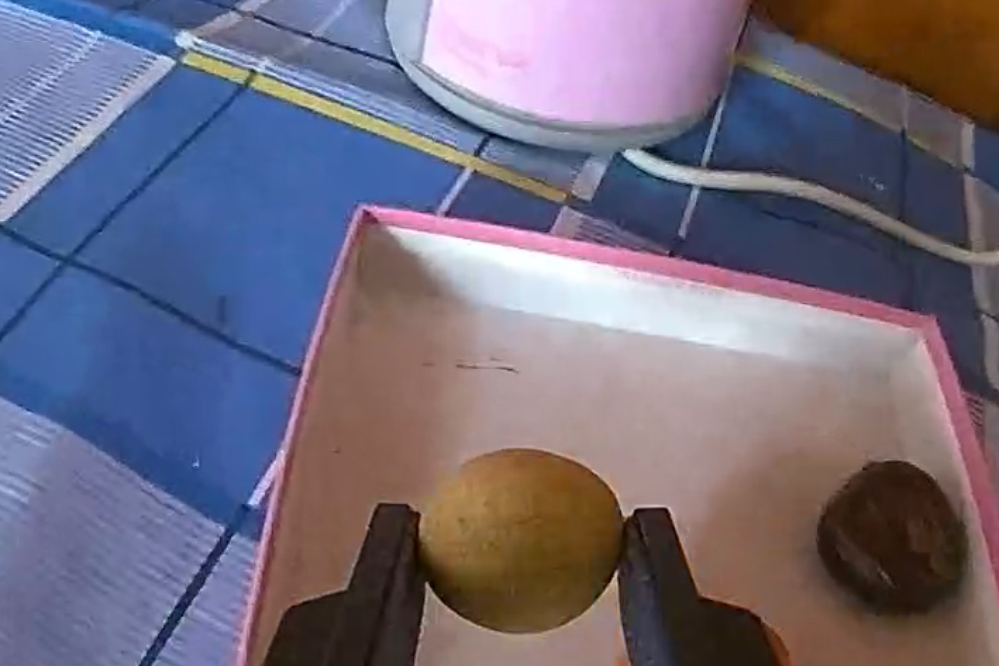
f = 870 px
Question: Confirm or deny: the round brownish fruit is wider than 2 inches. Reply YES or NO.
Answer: NO

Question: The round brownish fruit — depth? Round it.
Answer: It's 4 inches away.

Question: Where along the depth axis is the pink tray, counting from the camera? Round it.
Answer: Somewhere near 10 inches.

